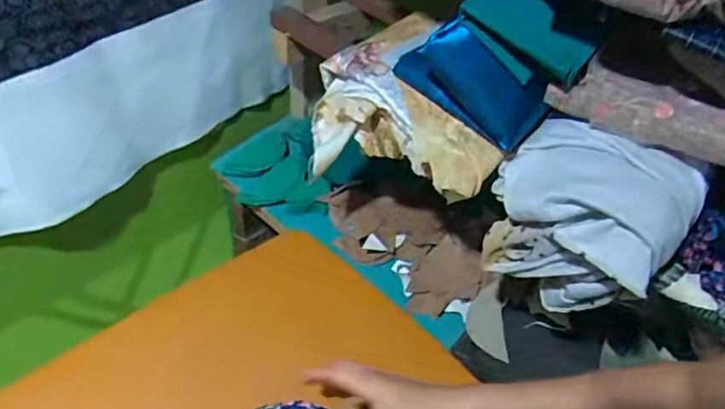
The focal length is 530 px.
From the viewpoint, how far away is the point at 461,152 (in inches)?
22.45

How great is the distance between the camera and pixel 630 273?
0.47 m

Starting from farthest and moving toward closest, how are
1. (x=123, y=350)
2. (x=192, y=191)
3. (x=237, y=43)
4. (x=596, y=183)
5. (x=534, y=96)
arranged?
(x=192, y=191) → (x=237, y=43) → (x=123, y=350) → (x=534, y=96) → (x=596, y=183)

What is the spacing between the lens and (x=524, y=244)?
22.43 inches

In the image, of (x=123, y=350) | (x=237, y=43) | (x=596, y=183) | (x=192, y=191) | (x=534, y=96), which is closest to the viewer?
(x=596, y=183)

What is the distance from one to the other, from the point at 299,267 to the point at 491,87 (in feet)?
1.11

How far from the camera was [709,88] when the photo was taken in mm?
457

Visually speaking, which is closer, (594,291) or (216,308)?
(594,291)

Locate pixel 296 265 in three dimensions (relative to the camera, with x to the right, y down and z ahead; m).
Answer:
(-0.087, 0.080, 0.707)

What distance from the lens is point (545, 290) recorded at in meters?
0.60

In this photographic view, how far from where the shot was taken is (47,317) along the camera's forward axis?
94.9 cm

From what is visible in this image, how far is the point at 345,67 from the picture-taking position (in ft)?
2.07

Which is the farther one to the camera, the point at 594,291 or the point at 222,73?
the point at 222,73

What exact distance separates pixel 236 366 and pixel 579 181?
1.646 ft

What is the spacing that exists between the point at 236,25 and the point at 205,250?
18.02 inches

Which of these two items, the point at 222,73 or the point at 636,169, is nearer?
the point at 636,169

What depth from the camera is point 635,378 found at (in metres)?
0.41

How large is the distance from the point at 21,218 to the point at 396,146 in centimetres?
55.6

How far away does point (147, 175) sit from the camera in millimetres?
959

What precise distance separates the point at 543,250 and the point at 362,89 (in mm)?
268

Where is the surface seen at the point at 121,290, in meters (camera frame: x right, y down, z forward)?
(-0.462, 0.166, 1.039)

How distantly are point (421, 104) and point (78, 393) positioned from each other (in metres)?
0.55

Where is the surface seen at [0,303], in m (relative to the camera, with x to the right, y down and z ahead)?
(-0.577, 0.158, 0.872)
